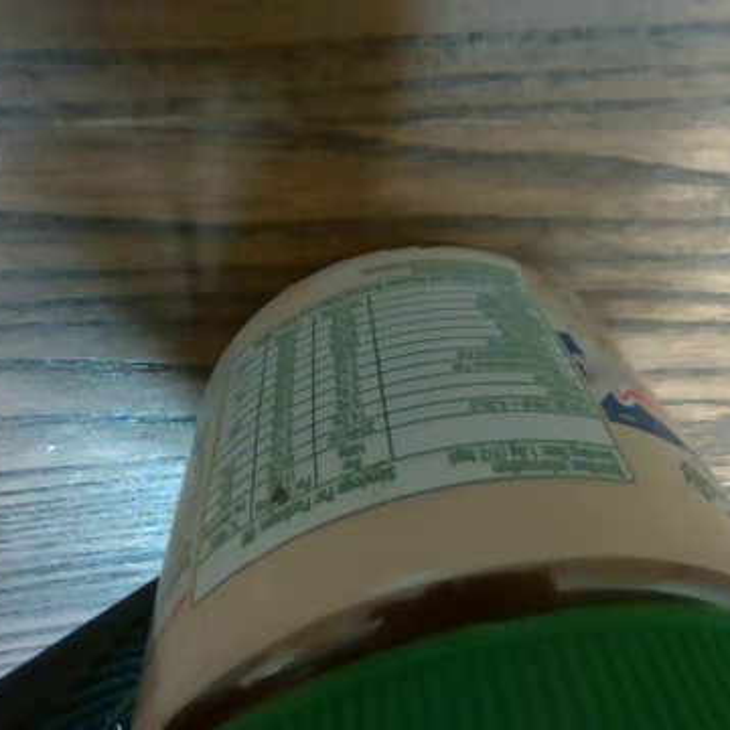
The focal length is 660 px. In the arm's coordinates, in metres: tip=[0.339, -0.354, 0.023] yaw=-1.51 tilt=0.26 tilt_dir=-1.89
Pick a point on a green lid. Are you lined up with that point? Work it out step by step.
Green lid: at (633, 666)
Going straight down, the gripper lands at: (415, 473)
Offset right in the picture ≈ 0.006 m
Offset up in the picture ≈ 0.034 m (as if seen from straight overhead; perspective puts the point's pixel below the landing spot)
Picture right, in the arm's axes = (cos(yaw), sin(yaw)) = (cos(-1.51), sin(-1.51)) = (0.061, -0.998)
Picture up, in the arm's axes = (-sin(yaw), cos(yaw)) = (0.998, 0.061)
Move = offset right * picture right + offset up * picture up = 0.006 * (0.061, -0.998) + 0.034 * (0.998, 0.061) = (0.034, -0.004) m
Target = tip + move = (0.339, -0.354) + (0.034, -0.004) = (0.373, -0.358) m
Length of the move = sqrt(0.034^2 + (-0.004)^2) = 0.034 m
Lined up (within 0.02 m)? 0.034 >= 0.02, so no
